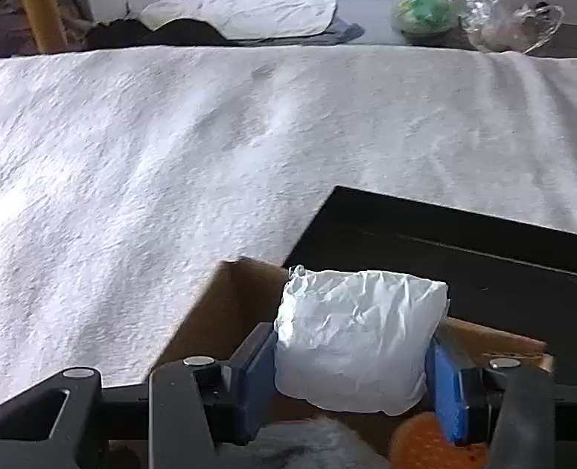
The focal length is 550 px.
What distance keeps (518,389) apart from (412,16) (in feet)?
4.559

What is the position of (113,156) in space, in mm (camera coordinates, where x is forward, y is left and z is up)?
(515, 170, 73)

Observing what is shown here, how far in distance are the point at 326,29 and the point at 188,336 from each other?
1.436 m

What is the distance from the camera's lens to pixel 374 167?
450 mm

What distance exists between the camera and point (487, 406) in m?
0.088

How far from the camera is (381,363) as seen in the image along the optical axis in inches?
4.95

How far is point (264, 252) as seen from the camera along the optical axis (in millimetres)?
396

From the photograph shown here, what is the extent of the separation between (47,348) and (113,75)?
372 mm

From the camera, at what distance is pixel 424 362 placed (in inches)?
4.94

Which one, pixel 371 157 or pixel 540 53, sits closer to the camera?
pixel 371 157

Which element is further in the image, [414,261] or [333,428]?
[414,261]

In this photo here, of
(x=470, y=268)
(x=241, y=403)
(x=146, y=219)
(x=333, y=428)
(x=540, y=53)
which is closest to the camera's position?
(x=241, y=403)

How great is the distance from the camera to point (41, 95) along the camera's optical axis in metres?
0.619

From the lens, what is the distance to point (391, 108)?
1.647 ft

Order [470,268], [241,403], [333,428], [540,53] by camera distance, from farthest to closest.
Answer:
[540,53] → [470,268] → [333,428] → [241,403]

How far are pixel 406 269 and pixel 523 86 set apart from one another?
25.9cm

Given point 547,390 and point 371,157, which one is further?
point 371,157

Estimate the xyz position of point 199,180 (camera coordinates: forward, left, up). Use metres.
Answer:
(0.470, 0.076, 0.046)

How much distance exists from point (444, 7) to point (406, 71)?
941 millimetres

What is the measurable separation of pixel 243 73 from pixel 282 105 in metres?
0.081

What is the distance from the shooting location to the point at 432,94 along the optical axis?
1.666ft

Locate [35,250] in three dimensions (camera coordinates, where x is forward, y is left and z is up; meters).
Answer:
(0.435, 0.215, -0.016)

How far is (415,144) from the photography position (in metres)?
0.465
